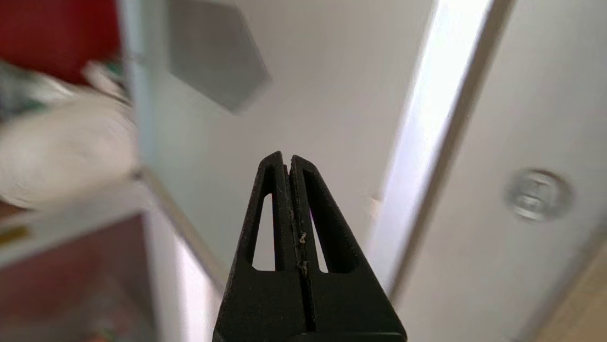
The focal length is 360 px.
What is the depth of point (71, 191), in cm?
70.7
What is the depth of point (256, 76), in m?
0.392
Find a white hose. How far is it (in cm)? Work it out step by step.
Location: (59, 151)
Edges: (42, 110), (74, 197)
Size in the image = sqrt((74 - 42)**2 + (197 - 110)**2) = 93 px
Actual size ~ 17.7 cm
Depth = focal length * actual size / size in the image = 360 * 17.7 / 93 = 68.5 cm
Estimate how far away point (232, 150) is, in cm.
46.8
